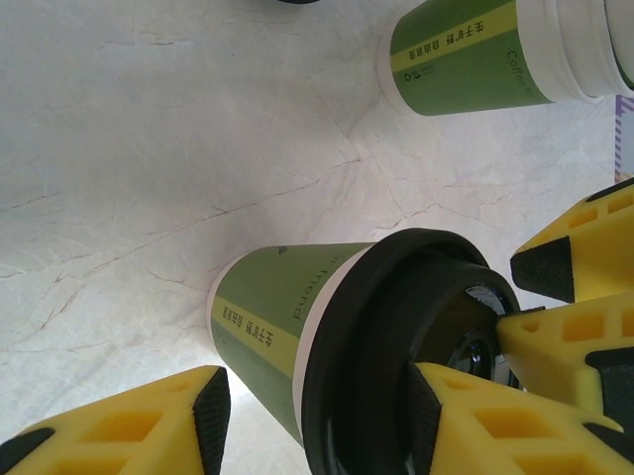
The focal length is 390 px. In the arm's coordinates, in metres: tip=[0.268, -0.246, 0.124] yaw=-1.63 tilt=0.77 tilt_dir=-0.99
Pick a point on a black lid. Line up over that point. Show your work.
Black lid: at (396, 337)
Going straight down, the gripper lands at: (314, 385)
Error right in the picture ≈ 0.015 m
Error up in the picture ≈ 0.012 m
Picture right, in the arm's axes = (cos(yaw), sin(yaw)) = (cos(-1.63), sin(-1.63)) = (-0.059, -0.998)
Picture up, in the arm's axes = (-sin(yaw), cos(yaw)) = (0.998, -0.059)
Move = error right * picture right + error up * picture up = 0.015 * (-0.059, -0.998) + 0.012 * (0.998, -0.059) = (0.011, -0.016) m
New position = tip + move = (0.268, -0.246) + (0.011, -0.016) = (0.279, -0.262) m
Length of the move = sqrt(0.011^2 + (-0.016)^2) = 0.019 m
Lined up to begin with (within 0.02 m)? 0.019 < 0.02, so yes
